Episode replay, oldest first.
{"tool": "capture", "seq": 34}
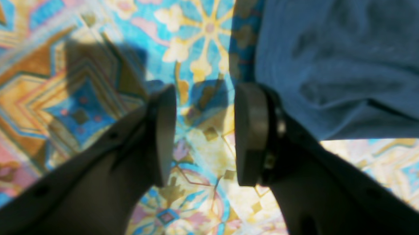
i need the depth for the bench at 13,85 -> 133 mm or so.
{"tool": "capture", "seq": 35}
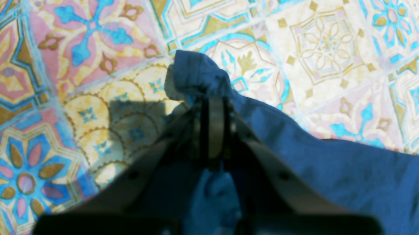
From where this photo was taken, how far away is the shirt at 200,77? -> It's 130 mm away.
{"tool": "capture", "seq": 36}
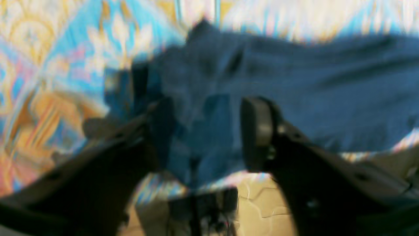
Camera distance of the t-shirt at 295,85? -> Somewhere near 164 mm.
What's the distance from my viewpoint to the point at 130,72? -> Maybe 143 mm.
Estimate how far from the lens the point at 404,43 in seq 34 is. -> Depth: 145 mm.
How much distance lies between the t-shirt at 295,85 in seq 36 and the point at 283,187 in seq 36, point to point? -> The distance is about 111 mm.
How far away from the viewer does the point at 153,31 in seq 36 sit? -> About 137 mm.
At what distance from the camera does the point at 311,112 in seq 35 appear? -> Approximately 154 mm.
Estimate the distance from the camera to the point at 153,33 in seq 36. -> That's 138 mm.
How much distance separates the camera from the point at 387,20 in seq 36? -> I'd say 176 mm.
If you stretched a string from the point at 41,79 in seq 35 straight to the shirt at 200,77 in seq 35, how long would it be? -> approx 118 mm
